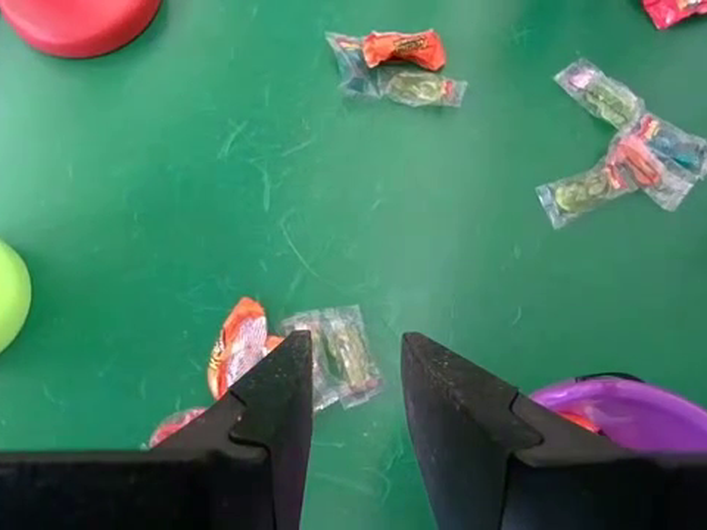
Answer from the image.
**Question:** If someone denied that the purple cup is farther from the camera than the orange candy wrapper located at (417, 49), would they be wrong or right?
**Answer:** right

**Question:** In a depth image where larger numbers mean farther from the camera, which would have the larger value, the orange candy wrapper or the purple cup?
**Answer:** the orange candy wrapper

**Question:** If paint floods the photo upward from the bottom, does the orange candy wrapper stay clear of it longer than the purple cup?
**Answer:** yes

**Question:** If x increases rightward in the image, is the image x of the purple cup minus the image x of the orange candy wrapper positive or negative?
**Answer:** positive

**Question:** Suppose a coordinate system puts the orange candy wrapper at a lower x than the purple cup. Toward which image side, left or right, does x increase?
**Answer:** right

